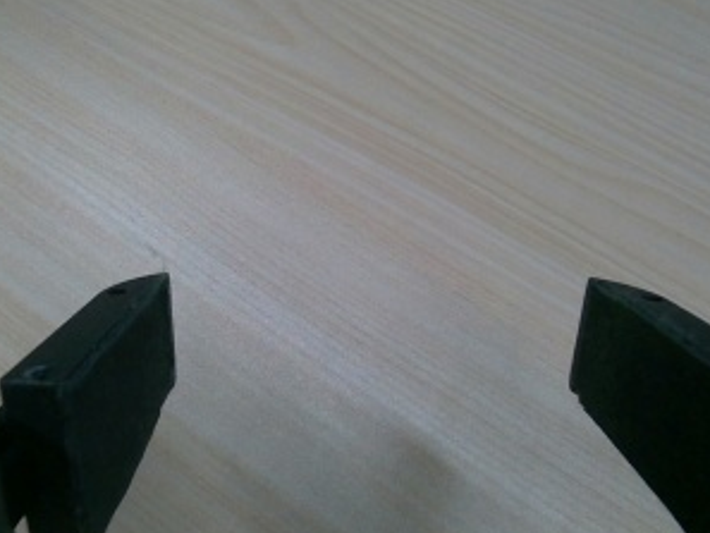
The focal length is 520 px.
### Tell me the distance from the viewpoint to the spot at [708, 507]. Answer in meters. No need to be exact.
approx. 0.07 meters

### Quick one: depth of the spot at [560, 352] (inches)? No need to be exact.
approx. 6 inches

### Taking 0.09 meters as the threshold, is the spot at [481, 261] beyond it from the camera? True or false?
true

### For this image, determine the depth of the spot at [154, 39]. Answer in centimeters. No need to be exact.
approx. 18 centimeters

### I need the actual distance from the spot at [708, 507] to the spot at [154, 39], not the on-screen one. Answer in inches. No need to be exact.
approx. 8 inches

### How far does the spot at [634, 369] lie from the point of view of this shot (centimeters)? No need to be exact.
approx. 8 centimeters

